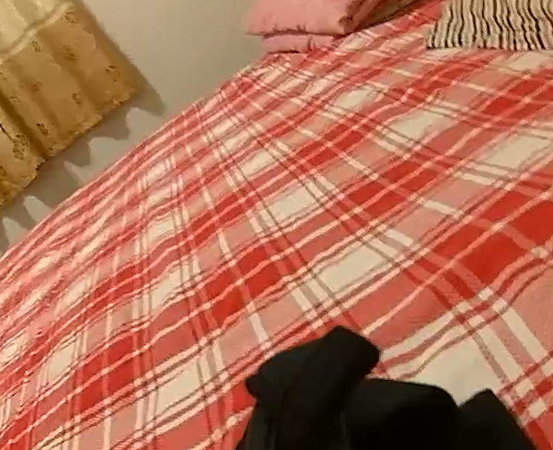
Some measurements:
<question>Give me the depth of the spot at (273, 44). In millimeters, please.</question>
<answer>Approximately 1364 millimeters</answer>
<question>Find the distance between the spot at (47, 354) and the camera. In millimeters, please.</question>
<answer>Approximately 555 millimeters</answer>
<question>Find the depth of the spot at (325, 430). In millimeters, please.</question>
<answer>Approximately 98 millimeters</answer>
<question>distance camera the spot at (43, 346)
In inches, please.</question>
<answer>Approximately 23.3 inches</answer>
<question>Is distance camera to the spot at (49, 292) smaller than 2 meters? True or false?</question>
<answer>True</answer>
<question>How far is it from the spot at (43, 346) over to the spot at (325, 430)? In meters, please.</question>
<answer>Approximately 0.607 meters</answer>
